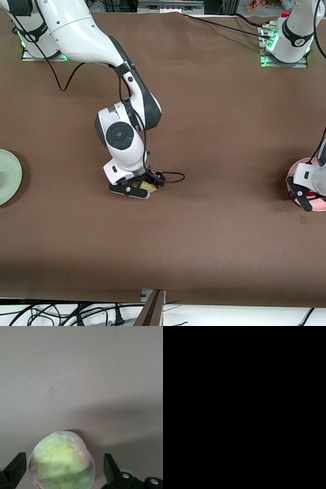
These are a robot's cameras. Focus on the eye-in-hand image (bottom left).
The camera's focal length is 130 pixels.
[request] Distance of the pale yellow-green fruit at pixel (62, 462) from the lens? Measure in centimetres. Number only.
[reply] 13.1
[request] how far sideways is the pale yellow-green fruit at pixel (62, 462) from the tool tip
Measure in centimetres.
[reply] 0.2 left
